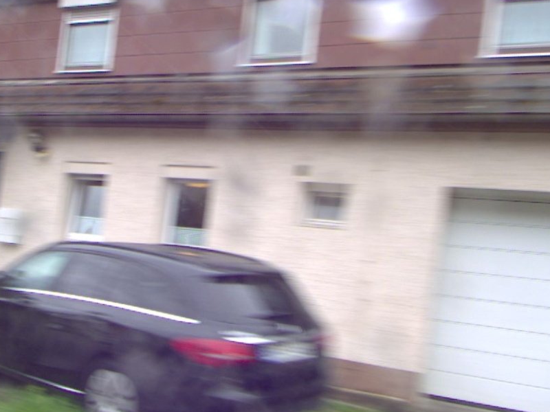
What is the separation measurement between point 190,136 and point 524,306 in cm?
422

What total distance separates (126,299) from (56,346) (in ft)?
2.61

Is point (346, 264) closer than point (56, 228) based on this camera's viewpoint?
Yes

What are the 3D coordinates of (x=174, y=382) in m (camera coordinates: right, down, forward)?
(-0.68, 1.15, 4.50)

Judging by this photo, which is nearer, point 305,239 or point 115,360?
point 115,360

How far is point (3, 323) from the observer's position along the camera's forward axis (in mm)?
5906

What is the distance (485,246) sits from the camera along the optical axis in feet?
25.2

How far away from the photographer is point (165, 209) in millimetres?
8703

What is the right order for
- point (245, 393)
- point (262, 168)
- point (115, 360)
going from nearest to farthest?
point (245, 393)
point (115, 360)
point (262, 168)

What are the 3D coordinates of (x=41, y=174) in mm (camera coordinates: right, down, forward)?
(-3311, -444, 9377)

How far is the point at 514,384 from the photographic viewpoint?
291 inches

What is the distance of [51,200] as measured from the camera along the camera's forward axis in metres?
9.26

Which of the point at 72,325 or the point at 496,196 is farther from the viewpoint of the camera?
the point at 496,196

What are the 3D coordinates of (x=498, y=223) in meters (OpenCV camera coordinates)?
(2.33, 0.21, 7.66)

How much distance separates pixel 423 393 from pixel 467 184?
2.14 m

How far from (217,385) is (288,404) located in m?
0.69

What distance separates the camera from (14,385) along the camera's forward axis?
20.6 ft

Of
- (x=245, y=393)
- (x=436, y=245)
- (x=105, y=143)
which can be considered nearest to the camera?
(x=245, y=393)

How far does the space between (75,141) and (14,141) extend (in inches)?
43.1

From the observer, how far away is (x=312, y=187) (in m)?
8.02

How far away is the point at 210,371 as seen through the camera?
14.7 feet

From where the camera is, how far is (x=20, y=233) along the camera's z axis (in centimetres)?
930

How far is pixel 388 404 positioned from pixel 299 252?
1898 millimetres
